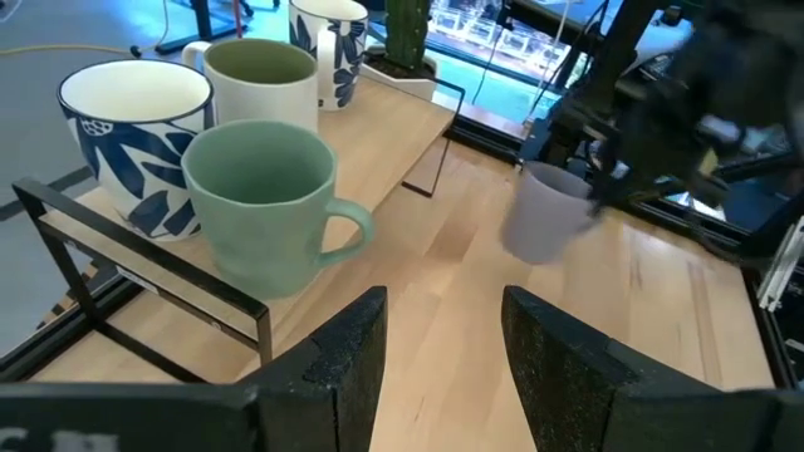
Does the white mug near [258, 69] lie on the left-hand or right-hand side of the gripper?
Left
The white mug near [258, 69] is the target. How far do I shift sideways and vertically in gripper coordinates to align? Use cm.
Left 14.9 centimetres, up 6.8 centimetres
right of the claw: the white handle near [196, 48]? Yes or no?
No
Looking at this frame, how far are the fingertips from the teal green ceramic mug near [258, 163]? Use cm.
21.0 centimetres
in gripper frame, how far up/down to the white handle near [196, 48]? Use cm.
Up 8.5 centimetres
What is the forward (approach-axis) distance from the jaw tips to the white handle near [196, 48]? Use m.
0.291 metres
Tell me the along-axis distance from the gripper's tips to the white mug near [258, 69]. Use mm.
309 millimetres
